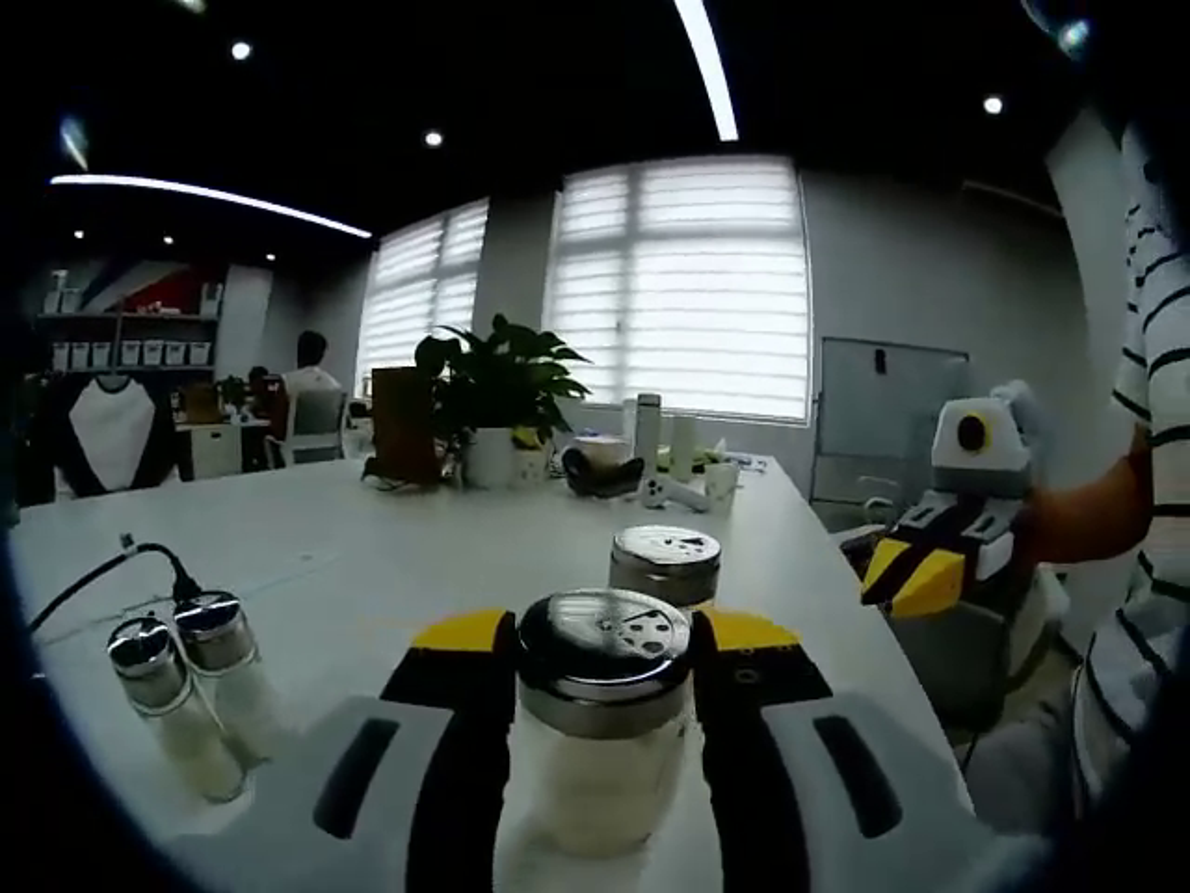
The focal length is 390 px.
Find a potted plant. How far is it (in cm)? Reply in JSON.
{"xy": [502, 386], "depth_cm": 77.2}
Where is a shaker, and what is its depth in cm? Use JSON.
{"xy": [666, 562], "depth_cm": 16.1}
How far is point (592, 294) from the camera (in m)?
2.455
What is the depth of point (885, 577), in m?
0.154
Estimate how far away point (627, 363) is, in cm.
239.6
